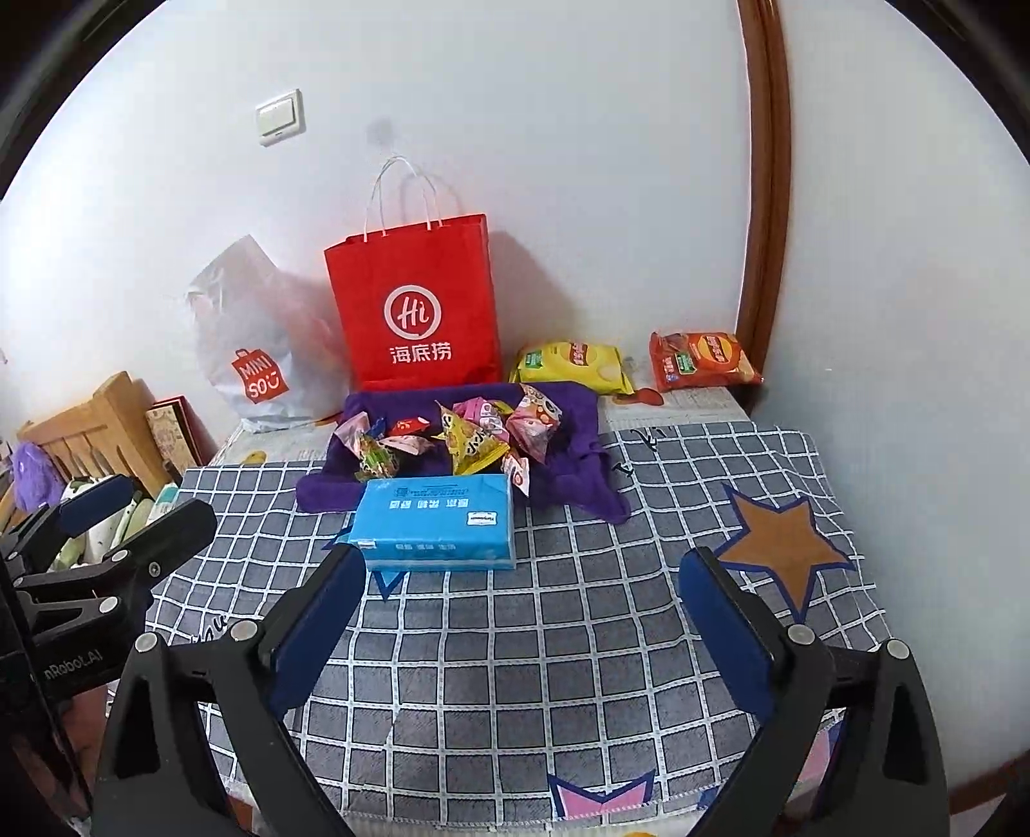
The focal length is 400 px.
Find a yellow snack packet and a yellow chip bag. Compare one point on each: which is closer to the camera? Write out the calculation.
Yellow snack packet: at (474, 449), depth ≈ 42.9 cm
Yellow chip bag: at (591, 364), depth ≈ 62.1 cm
Compare the depths: 42.9 < 62.1
Closer to the camera: yellow snack packet
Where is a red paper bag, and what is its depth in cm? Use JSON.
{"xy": [412, 291], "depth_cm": 51.6}
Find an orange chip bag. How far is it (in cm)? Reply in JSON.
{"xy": [695, 358], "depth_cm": 62.2}
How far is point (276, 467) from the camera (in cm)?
49.9
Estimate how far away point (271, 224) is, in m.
0.515
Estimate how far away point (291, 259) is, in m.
0.562
